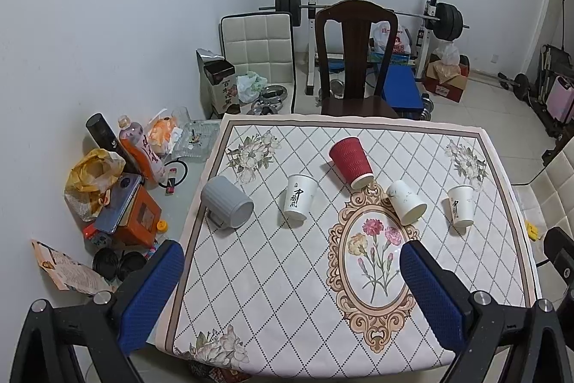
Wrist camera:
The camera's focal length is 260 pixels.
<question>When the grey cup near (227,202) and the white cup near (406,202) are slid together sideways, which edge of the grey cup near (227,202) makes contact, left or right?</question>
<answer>right</answer>
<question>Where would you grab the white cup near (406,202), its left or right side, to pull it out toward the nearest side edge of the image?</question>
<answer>right</answer>
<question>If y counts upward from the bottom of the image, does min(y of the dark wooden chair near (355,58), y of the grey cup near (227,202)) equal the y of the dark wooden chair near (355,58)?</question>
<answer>no</answer>
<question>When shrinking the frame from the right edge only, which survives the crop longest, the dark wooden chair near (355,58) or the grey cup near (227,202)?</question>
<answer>the grey cup</answer>
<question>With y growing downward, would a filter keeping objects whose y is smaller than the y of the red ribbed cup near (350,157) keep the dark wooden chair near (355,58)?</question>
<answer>yes</answer>
